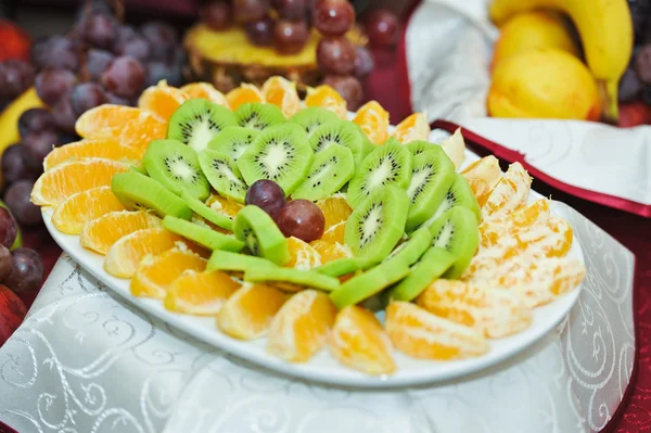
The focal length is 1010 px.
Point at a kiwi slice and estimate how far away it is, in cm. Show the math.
Pixel: (291, 278)
Edges: (244, 272), (339, 283)
Size in the image = sqrt((339 - 244)^2 + (283 - 272)^2) = 96 px
Physical size: about 5.1 cm
Depth = focal length * physical size / size in the image = 1010 * 5.1 / 96 = 53.7 cm
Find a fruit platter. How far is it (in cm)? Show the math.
Pixel: (309, 233)
Edges: (45, 173), (578, 290)
Size in the image = sqrt((578 - 45)^2 + (290 - 173)^2) = 546 px
Physical size: about 31.9 cm
Depth = focal length * physical size / size in the image = 1010 * 31.9 / 546 = 59.0 cm
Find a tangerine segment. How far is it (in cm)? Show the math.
Pixel: (476, 307)
Edges: (421, 293), (531, 320)
Size in the image = sqrt((531 - 421)^2 + (320 - 293)^2) = 113 px
Physical size: about 6.0 cm
Depth = focal length * physical size / size in the image = 1010 * 6.0 / 113 = 53.6 cm
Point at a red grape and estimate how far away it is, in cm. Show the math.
Pixel: (302, 220)
Edges: (278, 213), (324, 227)
Size in the image = sqrt((324 - 278)^2 + (227 - 213)^2) = 48 px
Physical size: about 2.9 cm
Depth = focal length * physical size / size in the image = 1010 * 2.9 / 48 = 61.0 cm
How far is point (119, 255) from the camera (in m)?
0.571
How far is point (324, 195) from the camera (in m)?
0.639
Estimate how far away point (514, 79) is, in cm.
83.9
